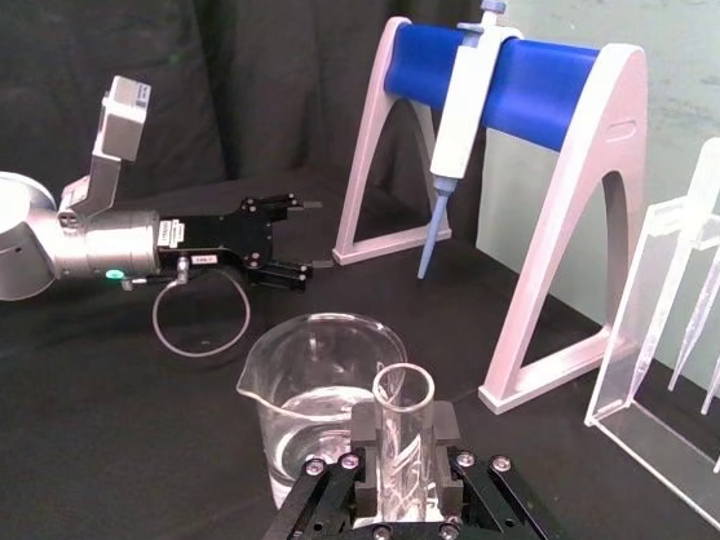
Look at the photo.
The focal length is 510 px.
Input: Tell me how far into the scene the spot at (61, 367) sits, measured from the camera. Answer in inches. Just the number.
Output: 18.6
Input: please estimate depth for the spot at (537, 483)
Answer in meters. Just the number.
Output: 0.363
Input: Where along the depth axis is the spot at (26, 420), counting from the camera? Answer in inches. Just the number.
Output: 16.5
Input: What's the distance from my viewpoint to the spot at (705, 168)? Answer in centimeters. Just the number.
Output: 28.8
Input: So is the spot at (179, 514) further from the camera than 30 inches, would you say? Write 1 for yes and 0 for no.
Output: 0
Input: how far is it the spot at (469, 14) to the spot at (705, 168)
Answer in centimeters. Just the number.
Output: 64.9
